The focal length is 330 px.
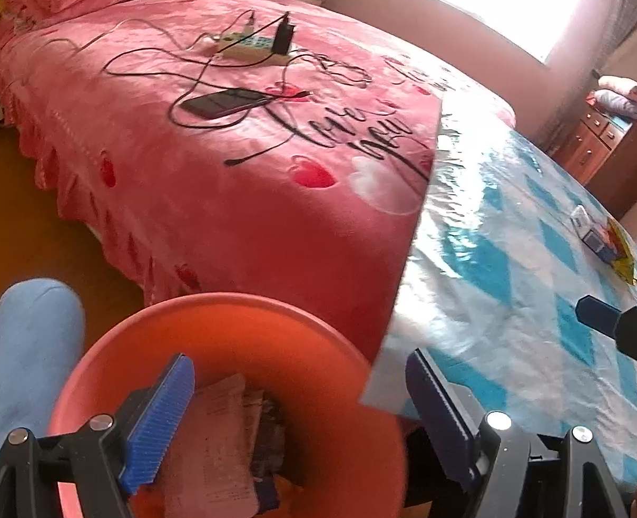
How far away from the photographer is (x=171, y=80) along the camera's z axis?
1.399ft

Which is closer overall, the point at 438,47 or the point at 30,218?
the point at 30,218

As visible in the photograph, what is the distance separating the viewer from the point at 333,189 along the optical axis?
0.33 m

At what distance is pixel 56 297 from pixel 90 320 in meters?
0.48

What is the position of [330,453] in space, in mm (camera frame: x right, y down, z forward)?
(12, 163, 238)

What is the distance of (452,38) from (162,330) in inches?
110.78

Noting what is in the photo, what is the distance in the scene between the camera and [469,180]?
272 millimetres

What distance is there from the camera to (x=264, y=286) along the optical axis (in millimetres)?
319

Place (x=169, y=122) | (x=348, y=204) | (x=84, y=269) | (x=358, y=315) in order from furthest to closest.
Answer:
(x=84, y=269) → (x=169, y=122) → (x=348, y=204) → (x=358, y=315)

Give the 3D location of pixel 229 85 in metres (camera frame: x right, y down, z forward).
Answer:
(-0.142, -0.287, 0.464)

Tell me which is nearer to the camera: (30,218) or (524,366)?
(524,366)

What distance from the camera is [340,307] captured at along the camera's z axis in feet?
0.97

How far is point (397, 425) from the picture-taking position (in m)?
0.18

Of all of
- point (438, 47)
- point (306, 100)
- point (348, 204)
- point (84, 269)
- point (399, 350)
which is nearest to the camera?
point (399, 350)

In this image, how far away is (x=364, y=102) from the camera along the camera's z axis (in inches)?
22.17

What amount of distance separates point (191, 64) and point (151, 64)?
0.252 ft

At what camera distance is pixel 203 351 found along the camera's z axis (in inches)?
8.27

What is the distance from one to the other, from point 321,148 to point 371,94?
321 millimetres

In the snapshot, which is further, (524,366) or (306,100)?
(306,100)

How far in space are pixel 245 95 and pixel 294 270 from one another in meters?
0.31

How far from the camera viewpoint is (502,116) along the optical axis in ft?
3.22

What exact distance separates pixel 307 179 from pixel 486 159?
0.687 ft

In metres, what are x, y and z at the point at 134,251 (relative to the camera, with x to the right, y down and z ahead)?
(-0.290, -0.014, 0.451)
